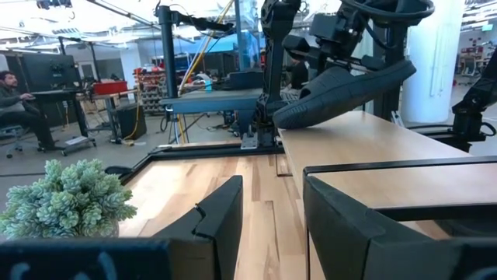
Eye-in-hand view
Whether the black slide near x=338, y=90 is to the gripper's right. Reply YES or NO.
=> YES
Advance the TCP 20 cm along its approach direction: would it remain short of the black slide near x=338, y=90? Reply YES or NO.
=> YES
